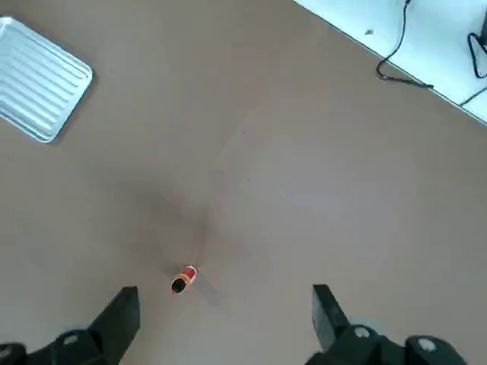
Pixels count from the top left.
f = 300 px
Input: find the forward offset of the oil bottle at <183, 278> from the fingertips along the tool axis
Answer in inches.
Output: About 14.7 inches, forward only.
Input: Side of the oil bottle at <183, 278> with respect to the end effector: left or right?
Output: The oil bottle at <183, 278>? left.
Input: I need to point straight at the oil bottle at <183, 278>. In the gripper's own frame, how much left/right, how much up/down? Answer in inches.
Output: Move 4.2 inches to the left and 6.5 inches down.
